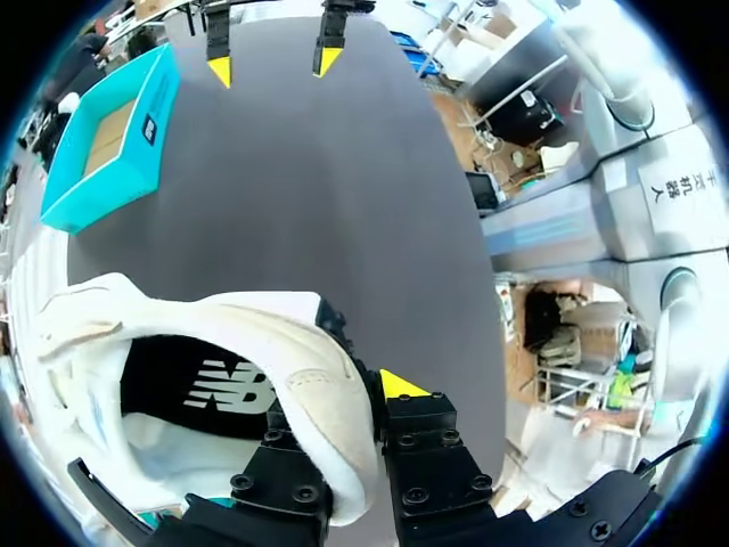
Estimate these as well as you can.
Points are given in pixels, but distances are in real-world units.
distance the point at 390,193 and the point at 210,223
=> About 32.7 centimeters.
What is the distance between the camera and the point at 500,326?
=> About 48.3 centimeters.
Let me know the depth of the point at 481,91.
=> About 131.5 centimeters.
